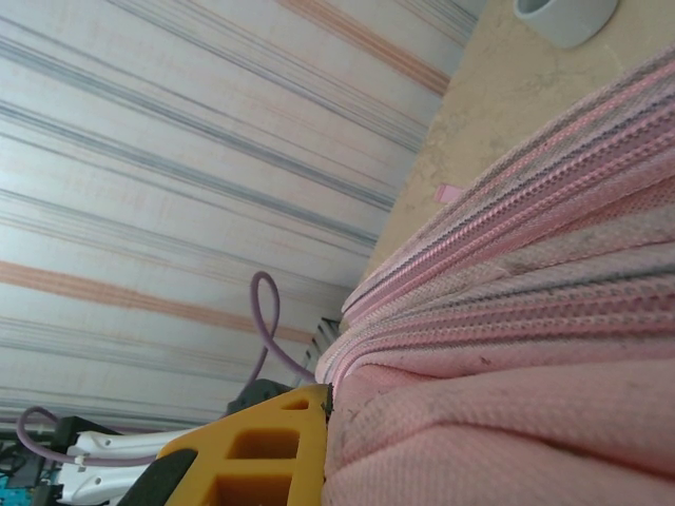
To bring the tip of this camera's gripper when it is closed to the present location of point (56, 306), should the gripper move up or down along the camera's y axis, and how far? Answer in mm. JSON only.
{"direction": "down", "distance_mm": 53}

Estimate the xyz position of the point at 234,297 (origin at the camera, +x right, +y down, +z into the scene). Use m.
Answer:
(-0.177, 0.084, 0.733)

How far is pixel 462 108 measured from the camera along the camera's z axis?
1.983 feet

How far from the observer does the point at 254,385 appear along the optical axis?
337 mm

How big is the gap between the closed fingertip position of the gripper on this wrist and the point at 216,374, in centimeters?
74.7

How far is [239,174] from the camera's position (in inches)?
25.99

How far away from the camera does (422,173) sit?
0.648 metres

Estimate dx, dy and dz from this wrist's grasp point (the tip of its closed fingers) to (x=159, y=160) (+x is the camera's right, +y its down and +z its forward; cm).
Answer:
(-26.1, -16.7, 52.2)

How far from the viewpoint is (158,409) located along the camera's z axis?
766 mm

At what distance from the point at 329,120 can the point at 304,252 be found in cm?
23.0

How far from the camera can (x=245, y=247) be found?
70.6cm

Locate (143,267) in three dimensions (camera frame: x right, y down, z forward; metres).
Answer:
(-0.306, 0.027, 0.663)

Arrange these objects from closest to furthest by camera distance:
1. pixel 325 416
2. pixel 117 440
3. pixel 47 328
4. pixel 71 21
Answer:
pixel 325 416, pixel 117 440, pixel 71 21, pixel 47 328

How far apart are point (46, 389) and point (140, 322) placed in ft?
0.615

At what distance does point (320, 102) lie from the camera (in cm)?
66.1

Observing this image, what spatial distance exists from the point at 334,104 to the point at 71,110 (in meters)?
0.376

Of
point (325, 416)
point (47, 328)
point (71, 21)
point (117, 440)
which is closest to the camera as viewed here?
point (325, 416)

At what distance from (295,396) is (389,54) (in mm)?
686

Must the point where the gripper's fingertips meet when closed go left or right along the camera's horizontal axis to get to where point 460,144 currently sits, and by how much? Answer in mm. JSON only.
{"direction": "right", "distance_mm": 177}

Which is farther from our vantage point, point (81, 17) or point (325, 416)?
point (81, 17)

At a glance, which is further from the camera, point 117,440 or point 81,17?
point 81,17

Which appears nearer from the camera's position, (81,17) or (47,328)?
(81,17)

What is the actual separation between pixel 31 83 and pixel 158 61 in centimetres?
16.0

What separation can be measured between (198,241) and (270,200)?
13.5 centimetres

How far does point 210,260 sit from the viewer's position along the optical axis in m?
0.695

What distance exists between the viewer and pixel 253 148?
0.653 metres

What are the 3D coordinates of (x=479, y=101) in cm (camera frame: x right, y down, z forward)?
(20.1, -20.7, 57.5)
